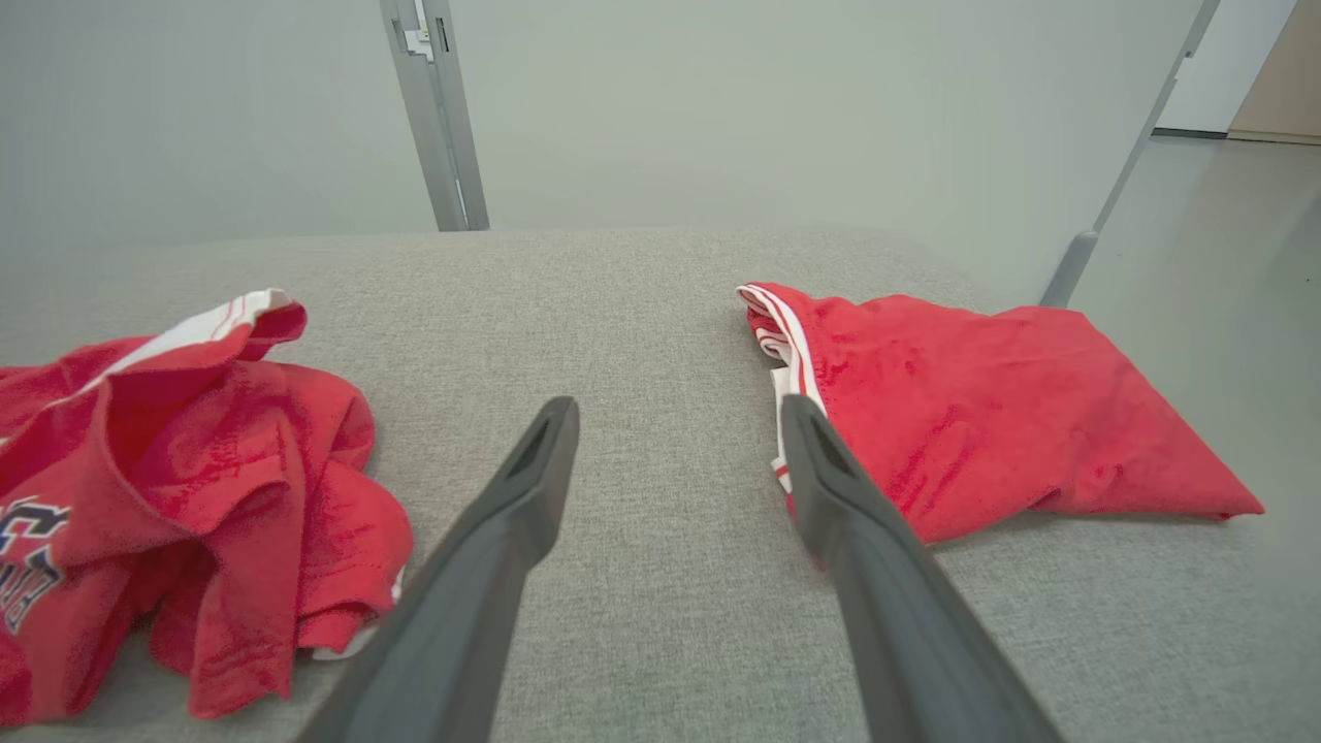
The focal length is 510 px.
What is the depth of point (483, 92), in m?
0.633
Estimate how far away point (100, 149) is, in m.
0.623
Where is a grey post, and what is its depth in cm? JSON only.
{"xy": [433, 115], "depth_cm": 63.8}
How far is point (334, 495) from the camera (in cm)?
17.4
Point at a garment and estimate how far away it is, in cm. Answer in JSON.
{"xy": [156, 495], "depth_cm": 12.9}
